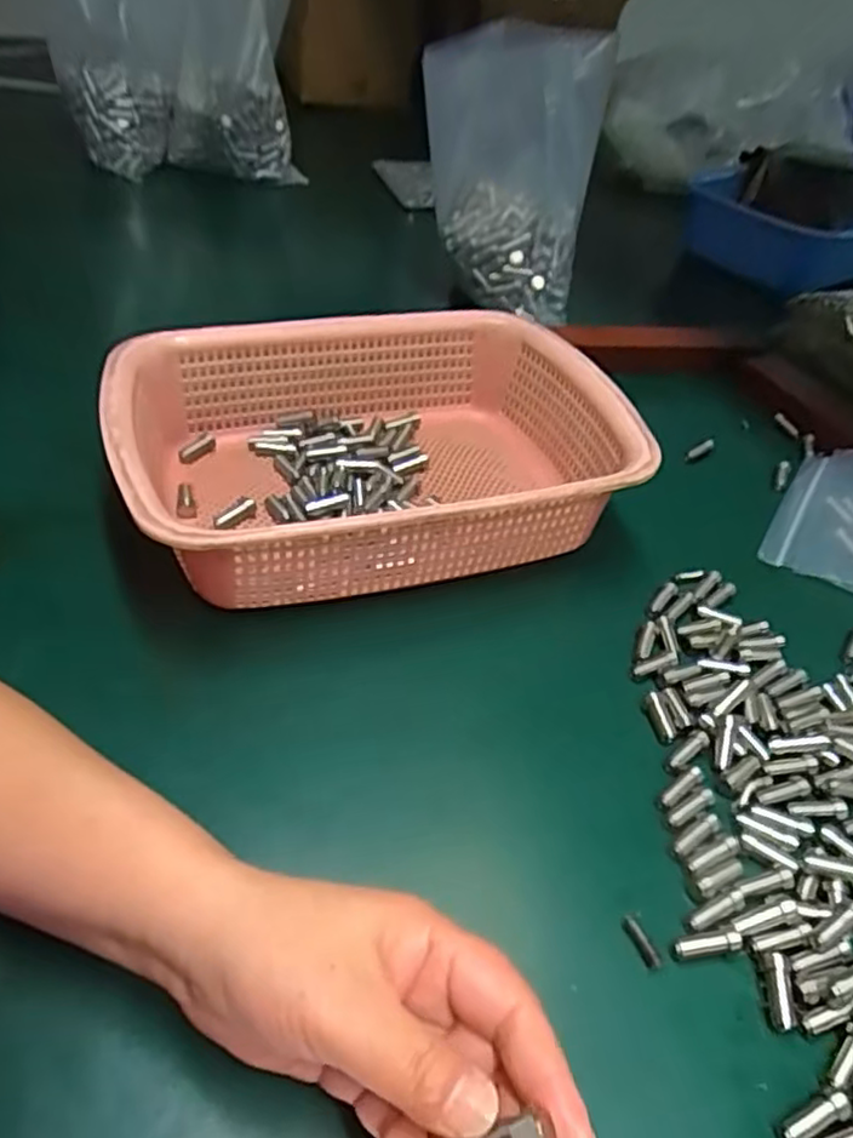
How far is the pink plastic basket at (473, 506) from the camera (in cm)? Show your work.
Edges: (113, 479), (653, 433)
Real span ≈ 34.7 cm
Span in pixels = √((653 − 113)² + (479 − 433)²) = 542 px
Focal length ≈ 770 px
Depth = focal length × real span ÷ span in pixels = 770 × 34.7 ÷ 542 = 49.3 cm
